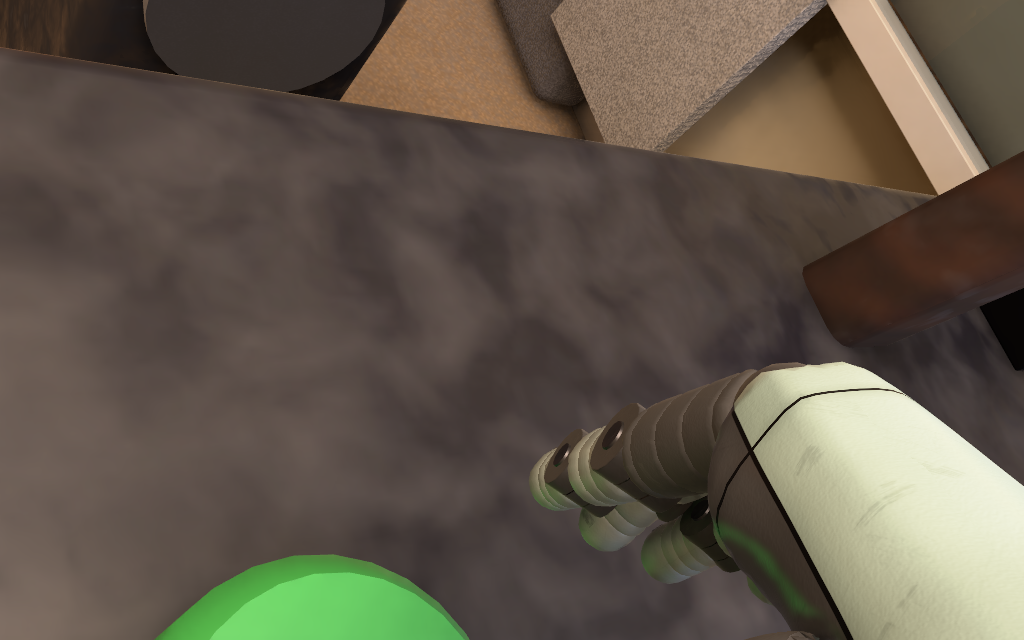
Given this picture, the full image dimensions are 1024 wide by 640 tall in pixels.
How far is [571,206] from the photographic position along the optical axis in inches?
16.07

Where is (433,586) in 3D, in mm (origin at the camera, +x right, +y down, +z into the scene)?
(-23, 79, 277)

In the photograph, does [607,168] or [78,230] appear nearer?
[78,230]

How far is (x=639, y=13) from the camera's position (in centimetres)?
152.8

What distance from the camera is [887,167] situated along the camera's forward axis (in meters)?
1.364

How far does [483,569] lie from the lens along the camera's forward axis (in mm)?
290

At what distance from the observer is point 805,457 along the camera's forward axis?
114 mm

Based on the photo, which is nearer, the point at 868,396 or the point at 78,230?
the point at 868,396

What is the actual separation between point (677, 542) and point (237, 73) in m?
0.720

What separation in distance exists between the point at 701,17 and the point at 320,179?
48.27 inches

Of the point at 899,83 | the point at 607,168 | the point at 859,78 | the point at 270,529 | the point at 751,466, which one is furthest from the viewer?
the point at 859,78

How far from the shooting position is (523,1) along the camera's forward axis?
180.6 cm

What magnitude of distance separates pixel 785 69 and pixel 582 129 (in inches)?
18.02

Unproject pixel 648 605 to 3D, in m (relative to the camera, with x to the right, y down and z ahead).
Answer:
(0.047, 0.098, 0.321)

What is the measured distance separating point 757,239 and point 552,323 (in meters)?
0.171

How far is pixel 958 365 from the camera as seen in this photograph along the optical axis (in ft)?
1.793

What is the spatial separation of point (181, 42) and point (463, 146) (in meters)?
0.486

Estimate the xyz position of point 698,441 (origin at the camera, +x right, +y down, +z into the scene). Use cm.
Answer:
(3.0, 2.0, 15.2)

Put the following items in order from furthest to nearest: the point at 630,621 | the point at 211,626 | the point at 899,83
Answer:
the point at 899,83
the point at 630,621
the point at 211,626

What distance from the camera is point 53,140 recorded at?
27.8cm

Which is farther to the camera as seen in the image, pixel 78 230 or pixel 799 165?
pixel 799 165

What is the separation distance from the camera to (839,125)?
1.422 m

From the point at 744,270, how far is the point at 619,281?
9.3 centimetres
